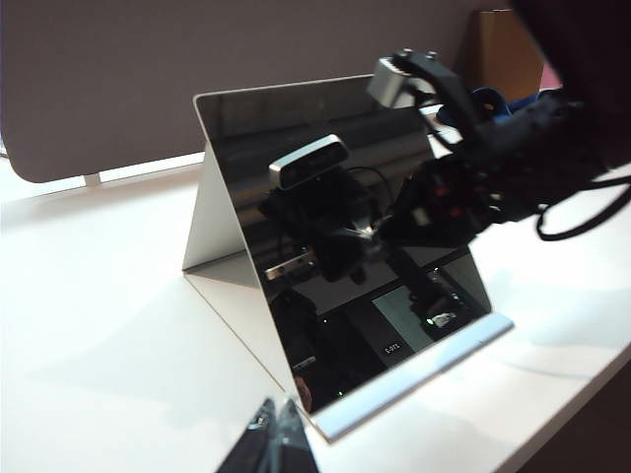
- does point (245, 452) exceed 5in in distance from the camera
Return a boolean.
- false
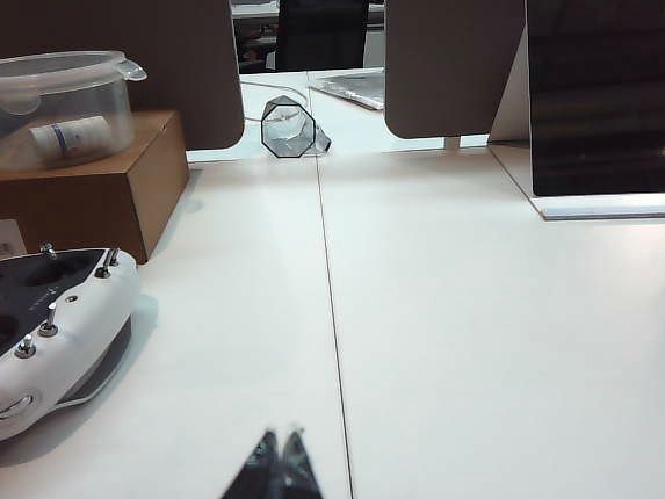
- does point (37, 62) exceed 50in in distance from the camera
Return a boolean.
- false
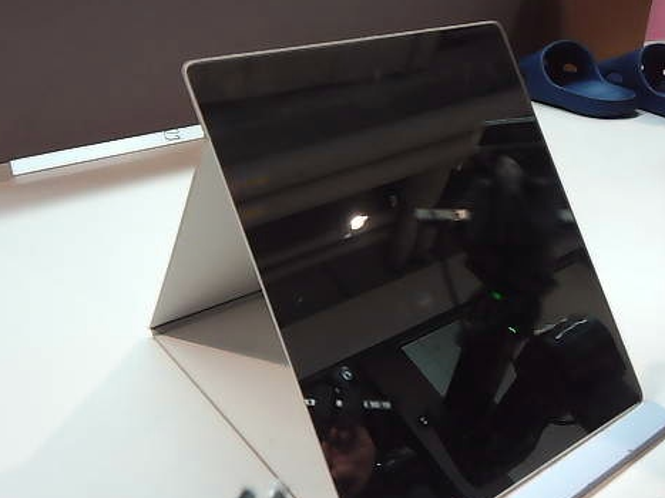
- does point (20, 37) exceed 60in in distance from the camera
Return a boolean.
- false
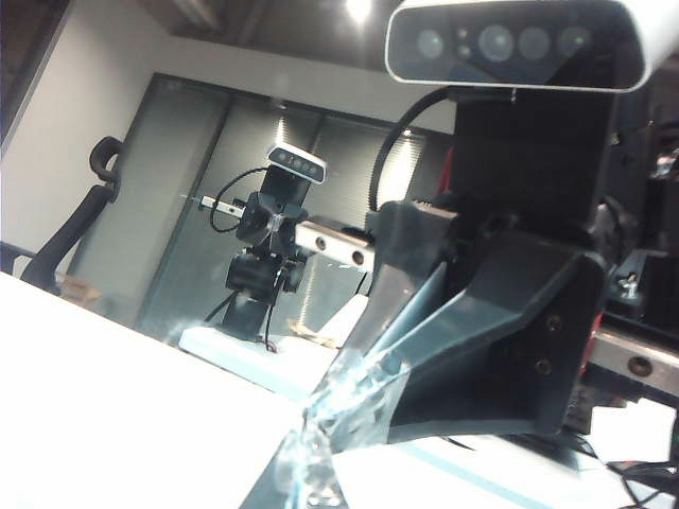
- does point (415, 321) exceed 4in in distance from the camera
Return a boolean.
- true
